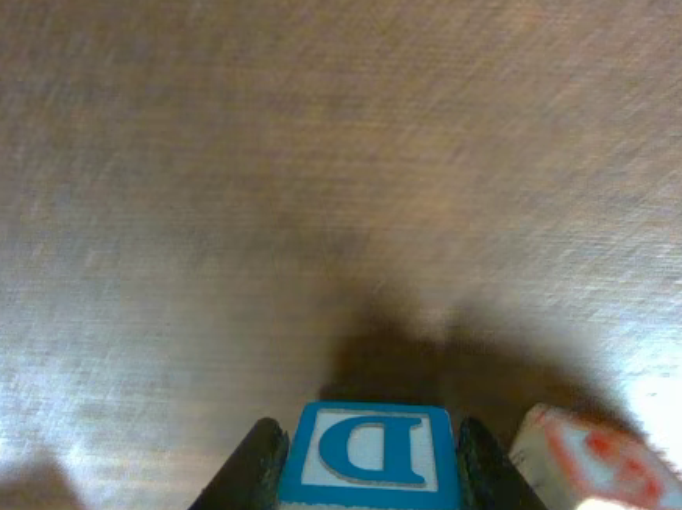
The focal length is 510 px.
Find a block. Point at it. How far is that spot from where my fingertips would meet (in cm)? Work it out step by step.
Where the fingertips would meet: pixel (364, 446), depth ~ 9.5 cm
Block: pixel (367, 479), depth ~ 7.8 cm
Ahead = object depth - fingertip depth = 7.8 - 9.5 = -1.7 cm
Right of the fingertips ~ 0.1 cm
Down from the fingertips ~ -0.1 cm
Straight-line distance = sqrt(ahead**2 + right**2 + down**2) = sqrt((-1.7)**2 + 0.1**2 + (-0.1)**2) = 1.7 cm
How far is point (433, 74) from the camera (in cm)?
9.4
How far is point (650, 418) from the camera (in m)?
0.107
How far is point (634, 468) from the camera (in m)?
0.095
